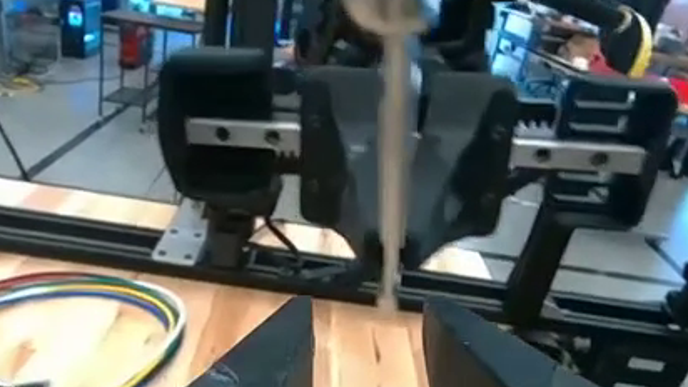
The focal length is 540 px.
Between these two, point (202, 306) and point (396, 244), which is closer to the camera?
point (396, 244)

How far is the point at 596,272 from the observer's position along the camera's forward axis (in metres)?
2.749

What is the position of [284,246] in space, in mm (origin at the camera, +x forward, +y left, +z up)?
(701, 78, -69)

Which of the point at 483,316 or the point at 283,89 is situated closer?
the point at 283,89

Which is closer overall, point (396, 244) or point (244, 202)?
point (396, 244)

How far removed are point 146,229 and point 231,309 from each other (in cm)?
17.6

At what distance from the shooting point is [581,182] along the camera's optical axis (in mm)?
212

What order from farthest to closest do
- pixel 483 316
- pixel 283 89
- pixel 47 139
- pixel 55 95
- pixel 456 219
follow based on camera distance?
pixel 55 95 → pixel 47 139 → pixel 483 316 → pixel 283 89 → pixel 456 219

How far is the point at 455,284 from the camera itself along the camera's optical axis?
0.687m

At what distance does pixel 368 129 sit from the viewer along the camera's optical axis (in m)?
0.178

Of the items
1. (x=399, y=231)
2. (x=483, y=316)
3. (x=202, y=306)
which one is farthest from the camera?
(x=483, y=316)

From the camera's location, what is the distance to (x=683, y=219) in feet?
12.118

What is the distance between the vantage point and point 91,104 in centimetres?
381.8

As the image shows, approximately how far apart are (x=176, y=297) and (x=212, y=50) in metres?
0.416

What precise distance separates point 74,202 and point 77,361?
0.314m

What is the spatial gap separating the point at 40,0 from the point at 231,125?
4926mm

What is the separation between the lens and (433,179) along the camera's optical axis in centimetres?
15.3

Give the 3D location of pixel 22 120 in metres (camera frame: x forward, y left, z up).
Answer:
(3.329, 2.006, 0.452)

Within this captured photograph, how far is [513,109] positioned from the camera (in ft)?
0.599

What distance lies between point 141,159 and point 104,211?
101.12 inches

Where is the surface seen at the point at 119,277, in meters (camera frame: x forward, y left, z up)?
(0.587, 0.249, -0.094)

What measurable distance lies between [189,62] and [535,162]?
0.133 m

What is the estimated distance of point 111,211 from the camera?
0.722 m
